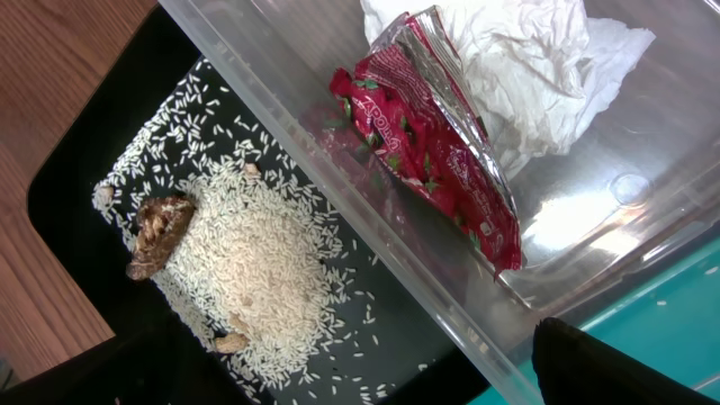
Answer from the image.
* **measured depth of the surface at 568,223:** 0.20 meters
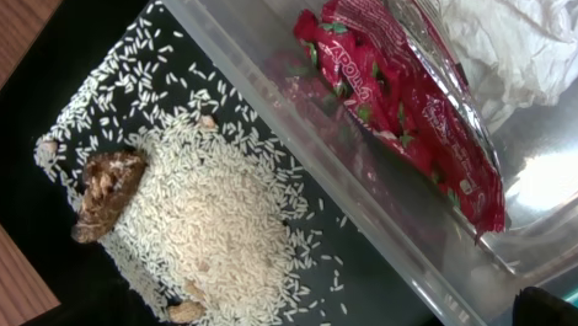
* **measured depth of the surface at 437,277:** 0.11 meters
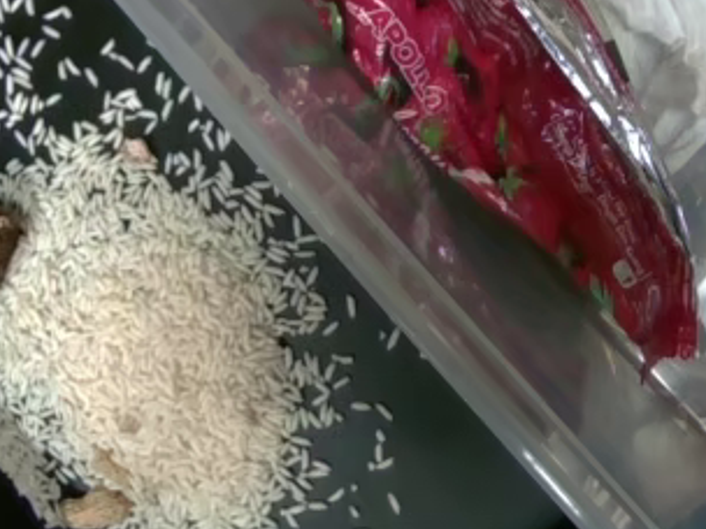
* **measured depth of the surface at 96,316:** 0.25 meters
